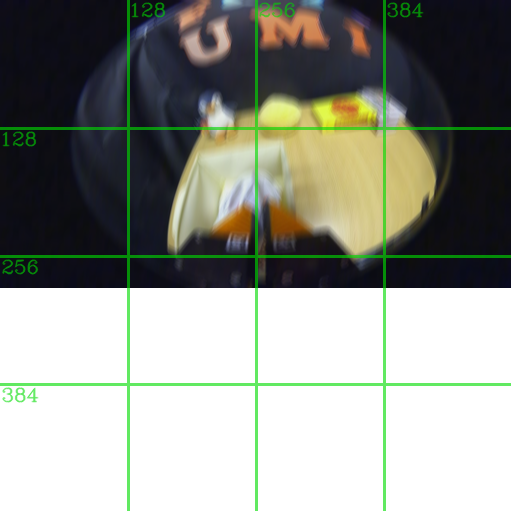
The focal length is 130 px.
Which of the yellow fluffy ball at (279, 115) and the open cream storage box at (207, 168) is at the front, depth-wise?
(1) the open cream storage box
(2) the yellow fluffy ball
1
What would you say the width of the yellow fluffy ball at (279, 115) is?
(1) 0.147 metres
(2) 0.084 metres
1
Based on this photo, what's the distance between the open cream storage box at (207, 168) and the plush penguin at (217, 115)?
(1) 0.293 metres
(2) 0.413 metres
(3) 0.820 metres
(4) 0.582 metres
1
